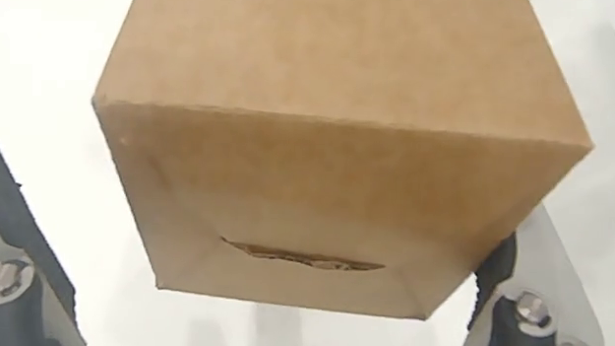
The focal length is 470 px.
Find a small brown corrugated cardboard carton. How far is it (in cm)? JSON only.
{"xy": [335, 101], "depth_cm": 7.5}
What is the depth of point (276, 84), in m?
0.076
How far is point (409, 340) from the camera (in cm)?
24.9
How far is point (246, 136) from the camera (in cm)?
7.8
